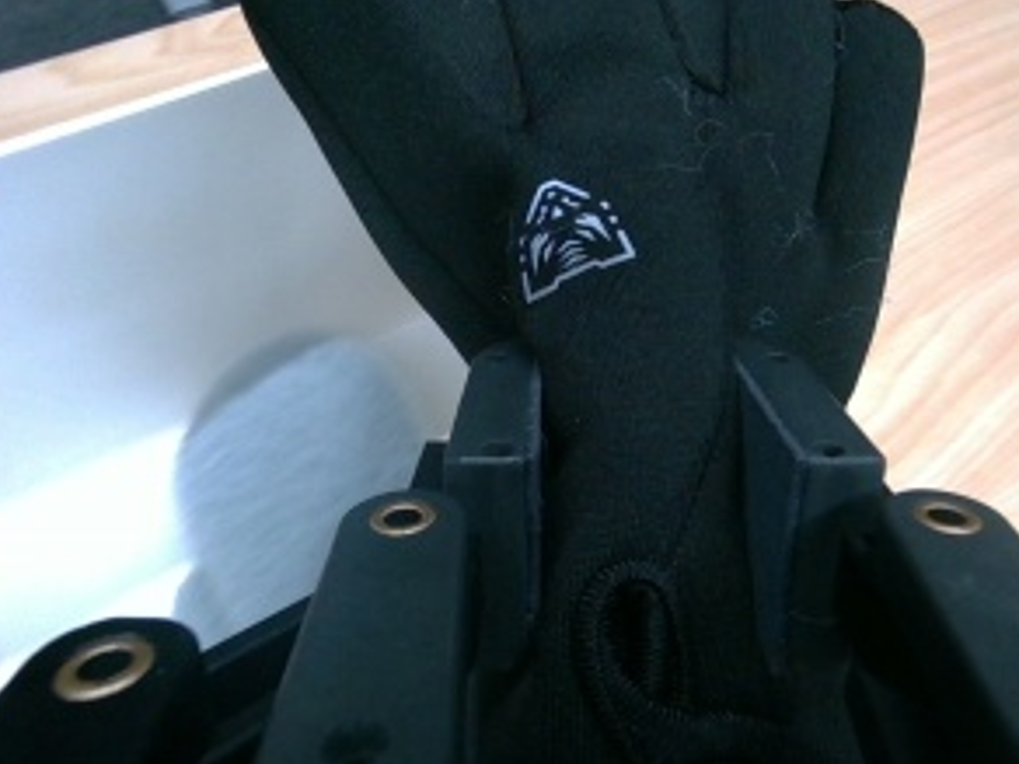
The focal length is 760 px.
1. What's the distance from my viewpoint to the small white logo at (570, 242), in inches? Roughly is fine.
approximately 4 inches
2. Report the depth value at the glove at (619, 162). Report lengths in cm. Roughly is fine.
approximately 11 centimetres
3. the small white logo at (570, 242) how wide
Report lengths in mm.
approximately 13 millimetres
